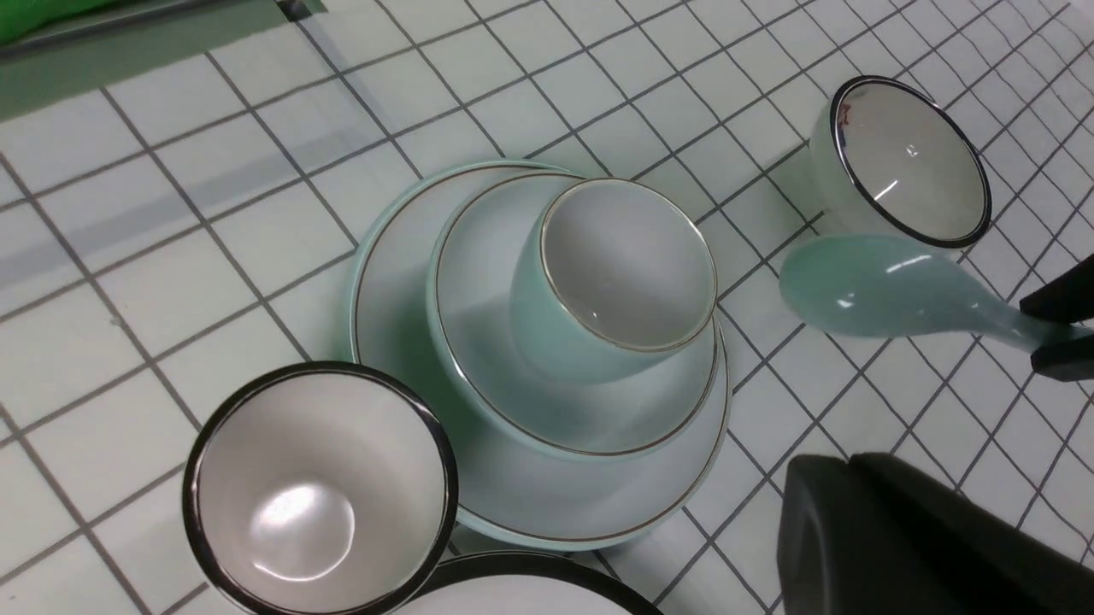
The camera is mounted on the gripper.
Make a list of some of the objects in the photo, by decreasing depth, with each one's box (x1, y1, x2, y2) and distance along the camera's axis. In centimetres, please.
1. white bowl with black rim: [809, 76, 992, 249], 47.8 cm
2. light green cup: [509, 179, 717, 384], 32.8 cm
3. white plate with black rim: [347, 161, 730, 551], 30.9 cm
4. white bowl with black rim: [182, 361, 458, 615], 27.9 cm

